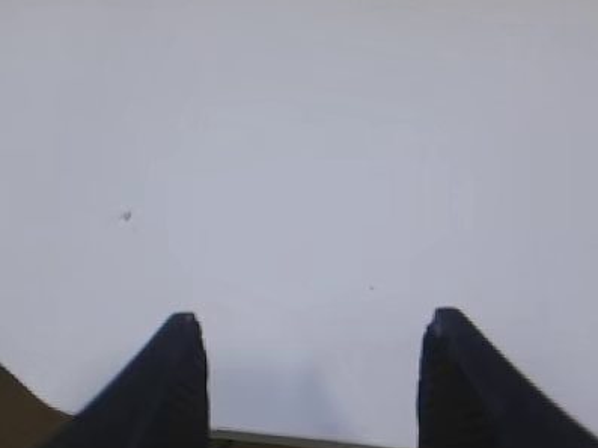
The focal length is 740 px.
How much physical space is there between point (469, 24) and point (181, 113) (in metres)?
0.175

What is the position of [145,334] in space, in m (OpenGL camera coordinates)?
(-0.070, -0.050, -0.342)

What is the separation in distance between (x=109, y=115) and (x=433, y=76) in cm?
17.9

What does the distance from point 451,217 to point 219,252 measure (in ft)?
0.379

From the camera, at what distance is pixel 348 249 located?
0.359 m

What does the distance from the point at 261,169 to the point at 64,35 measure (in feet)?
0.485

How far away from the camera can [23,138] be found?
15.46 inches

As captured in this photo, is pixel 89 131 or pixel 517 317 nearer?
pixel 517 317

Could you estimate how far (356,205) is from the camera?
37.0 cm

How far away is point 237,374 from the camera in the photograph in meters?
0.332

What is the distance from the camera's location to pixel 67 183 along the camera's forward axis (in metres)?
0.379

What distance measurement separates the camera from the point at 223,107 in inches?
15.71

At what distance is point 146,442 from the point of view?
0.083 m

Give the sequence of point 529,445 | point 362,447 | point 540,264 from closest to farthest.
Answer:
point 529,445 → point 362,447 → point 540,264

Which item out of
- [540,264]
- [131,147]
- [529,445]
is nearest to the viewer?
[529,445]

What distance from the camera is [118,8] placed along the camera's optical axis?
1.424ft

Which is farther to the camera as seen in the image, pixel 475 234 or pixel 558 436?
pixel 475 234

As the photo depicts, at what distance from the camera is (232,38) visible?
423 millimetres

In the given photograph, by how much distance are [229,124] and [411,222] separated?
11.1 cm

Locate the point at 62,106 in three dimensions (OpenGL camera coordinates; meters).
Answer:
(-0.128, 0.064, -0.401)

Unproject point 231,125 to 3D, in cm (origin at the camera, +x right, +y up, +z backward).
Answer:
(-3.6, 5.3, -39.4)

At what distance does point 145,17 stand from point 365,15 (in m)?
0.129

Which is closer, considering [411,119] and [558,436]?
[558,436]
